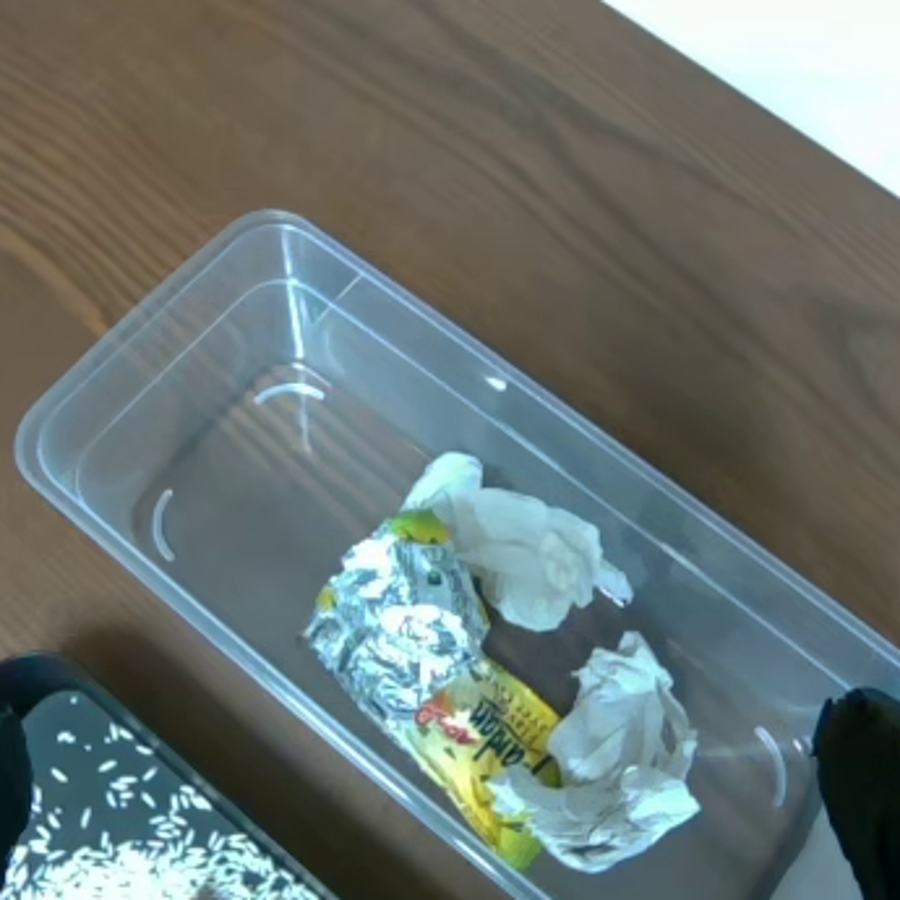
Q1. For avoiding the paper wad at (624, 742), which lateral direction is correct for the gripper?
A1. left

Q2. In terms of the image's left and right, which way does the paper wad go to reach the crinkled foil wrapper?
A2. left

